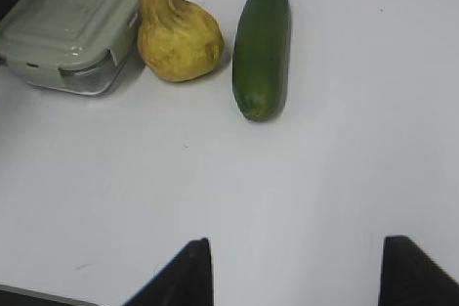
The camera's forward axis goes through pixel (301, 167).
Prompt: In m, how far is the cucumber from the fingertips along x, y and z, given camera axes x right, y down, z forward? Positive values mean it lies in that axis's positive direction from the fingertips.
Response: -0.034, -0.133, 0.303

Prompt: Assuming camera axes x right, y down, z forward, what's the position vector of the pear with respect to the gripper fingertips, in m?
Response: -0.101, -0.135, 0.286

